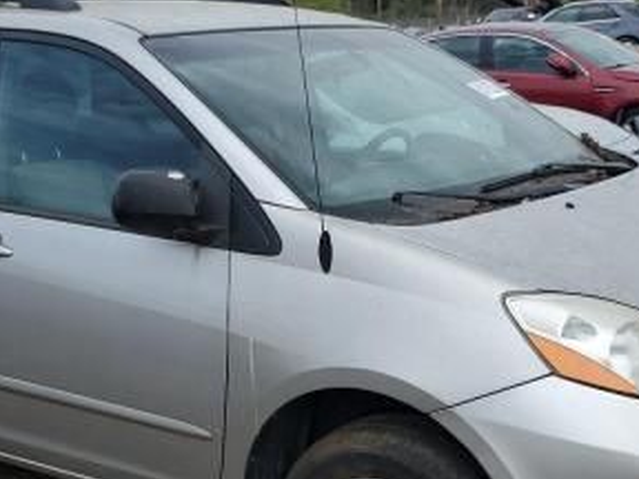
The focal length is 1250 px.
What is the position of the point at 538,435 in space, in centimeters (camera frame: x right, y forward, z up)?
(49, 278, -44)

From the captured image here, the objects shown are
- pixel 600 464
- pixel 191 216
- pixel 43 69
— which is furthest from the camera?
pixel 43 69

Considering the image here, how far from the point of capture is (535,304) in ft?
9.65

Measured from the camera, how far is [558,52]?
40.5 feet

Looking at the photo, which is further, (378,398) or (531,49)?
(531,49)

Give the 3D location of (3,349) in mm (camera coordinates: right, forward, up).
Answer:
(-987, 3896, -343)

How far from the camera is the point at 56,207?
3827 mm

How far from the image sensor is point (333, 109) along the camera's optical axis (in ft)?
12.6

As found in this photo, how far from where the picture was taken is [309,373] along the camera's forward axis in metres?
3.16

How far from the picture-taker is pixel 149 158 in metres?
3.63

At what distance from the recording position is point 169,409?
3499mm

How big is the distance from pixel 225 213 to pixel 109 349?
21.8 inches

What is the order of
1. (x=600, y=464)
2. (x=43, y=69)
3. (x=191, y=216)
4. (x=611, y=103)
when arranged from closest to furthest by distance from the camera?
(x=600, y=464) < (x=191, y=216) < (x=43, y=69) < (x=611, y=103)

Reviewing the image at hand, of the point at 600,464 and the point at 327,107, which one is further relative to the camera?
the point at 327,107

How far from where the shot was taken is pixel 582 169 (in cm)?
405

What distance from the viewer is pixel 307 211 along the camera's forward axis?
131 inches

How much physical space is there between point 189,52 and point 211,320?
90cm

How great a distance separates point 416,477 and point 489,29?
10318 millimetres

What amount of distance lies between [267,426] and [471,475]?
2.09 ft

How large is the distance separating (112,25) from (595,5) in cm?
2864

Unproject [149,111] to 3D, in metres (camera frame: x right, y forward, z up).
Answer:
(-0.49, 3.66, 0.37)

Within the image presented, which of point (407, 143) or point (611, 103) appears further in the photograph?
point (611, 103)

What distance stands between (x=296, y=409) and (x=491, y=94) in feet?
5.44
